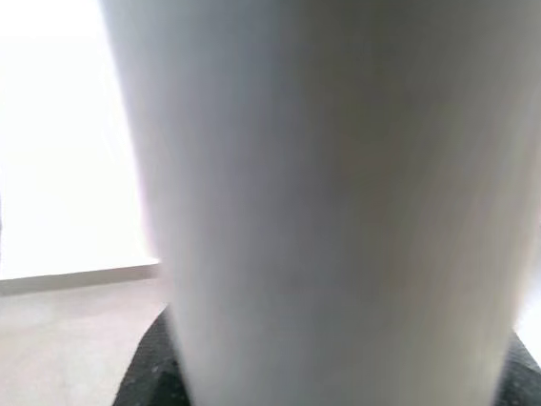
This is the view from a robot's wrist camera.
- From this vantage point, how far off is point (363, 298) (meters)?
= 0.048
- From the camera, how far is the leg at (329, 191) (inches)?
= 1.7
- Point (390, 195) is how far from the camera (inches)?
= 1.7
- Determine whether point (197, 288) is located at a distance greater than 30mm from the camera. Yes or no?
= yes
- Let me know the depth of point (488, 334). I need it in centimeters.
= 5.7
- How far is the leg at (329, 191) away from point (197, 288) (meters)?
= 0.026
